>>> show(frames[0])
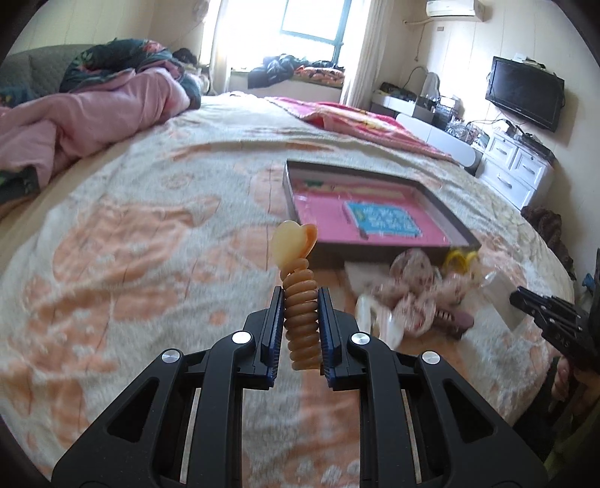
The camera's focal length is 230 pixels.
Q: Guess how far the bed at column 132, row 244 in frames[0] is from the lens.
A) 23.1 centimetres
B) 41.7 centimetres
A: A) 23.1 centimetres
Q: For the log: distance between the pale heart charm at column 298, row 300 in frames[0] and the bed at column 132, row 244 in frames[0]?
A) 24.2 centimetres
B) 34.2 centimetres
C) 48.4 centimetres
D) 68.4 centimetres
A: A) 24.2 centimetres
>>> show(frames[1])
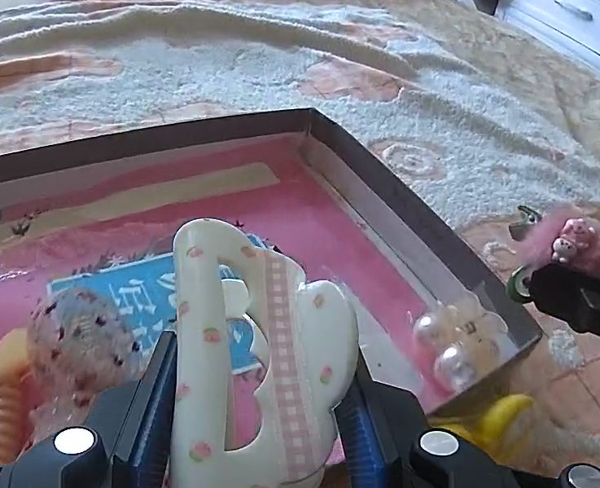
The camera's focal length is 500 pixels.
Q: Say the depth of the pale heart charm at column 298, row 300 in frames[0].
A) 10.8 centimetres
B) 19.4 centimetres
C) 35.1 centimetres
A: A) 10.8 centimetres
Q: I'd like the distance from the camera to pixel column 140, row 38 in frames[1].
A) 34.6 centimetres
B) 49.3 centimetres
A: B) 49.3 centimetres
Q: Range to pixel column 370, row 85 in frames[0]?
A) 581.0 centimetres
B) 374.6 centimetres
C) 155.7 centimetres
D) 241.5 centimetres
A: D) 241.5 centimetres
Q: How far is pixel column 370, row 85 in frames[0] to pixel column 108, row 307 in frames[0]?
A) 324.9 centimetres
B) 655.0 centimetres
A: A) 324.9 centimetres
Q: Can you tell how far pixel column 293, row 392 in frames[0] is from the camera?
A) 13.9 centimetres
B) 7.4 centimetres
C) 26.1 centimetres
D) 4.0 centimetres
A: A) 13.9 centimetres
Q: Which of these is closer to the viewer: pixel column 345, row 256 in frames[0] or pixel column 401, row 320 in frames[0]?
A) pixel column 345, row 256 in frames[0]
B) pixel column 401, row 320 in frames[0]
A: B) pixel column 401, row 320 in frames[0]
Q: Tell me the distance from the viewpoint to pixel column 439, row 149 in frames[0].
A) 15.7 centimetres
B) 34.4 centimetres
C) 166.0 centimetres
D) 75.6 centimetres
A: C) 166.0 centimetres
